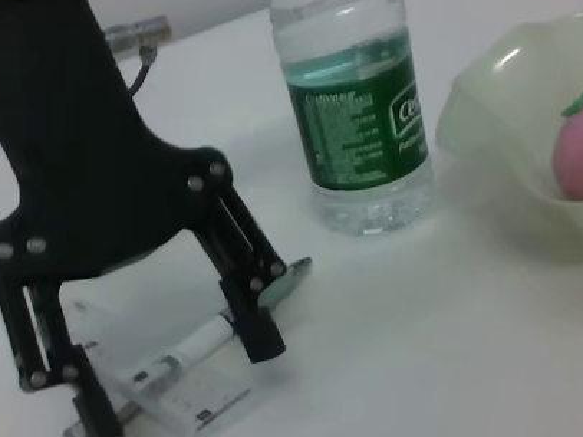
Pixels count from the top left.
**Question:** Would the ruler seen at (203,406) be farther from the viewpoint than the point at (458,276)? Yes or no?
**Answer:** No.

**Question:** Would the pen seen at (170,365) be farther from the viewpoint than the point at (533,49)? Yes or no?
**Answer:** No.

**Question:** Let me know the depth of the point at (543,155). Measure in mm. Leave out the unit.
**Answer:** 435

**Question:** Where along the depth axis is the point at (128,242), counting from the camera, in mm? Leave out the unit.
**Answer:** 274

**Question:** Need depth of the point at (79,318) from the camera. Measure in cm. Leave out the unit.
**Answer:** 42.8

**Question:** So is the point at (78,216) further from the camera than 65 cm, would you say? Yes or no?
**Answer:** No.

